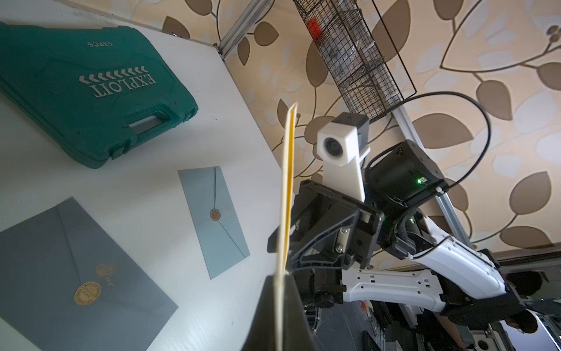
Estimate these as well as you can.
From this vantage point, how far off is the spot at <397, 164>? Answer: approximately 25.5 cm
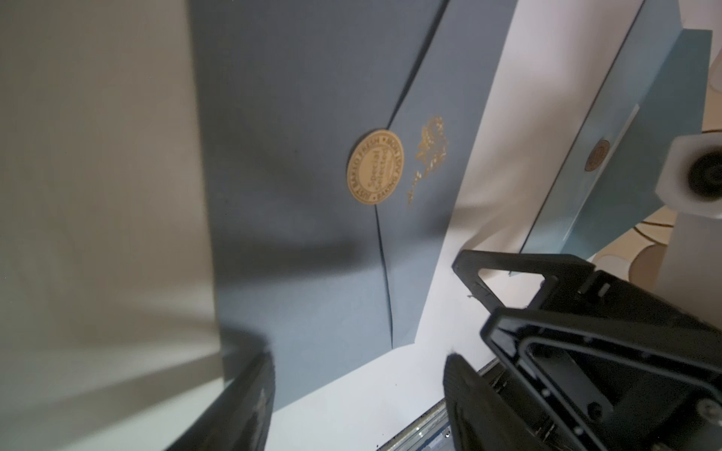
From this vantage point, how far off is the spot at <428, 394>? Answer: approximately 24.8 cm
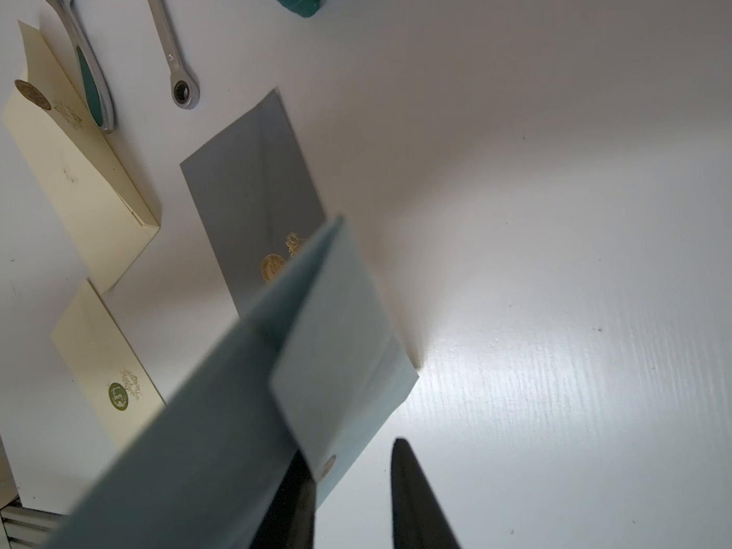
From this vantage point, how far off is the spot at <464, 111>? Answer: approximately 21.1 cm
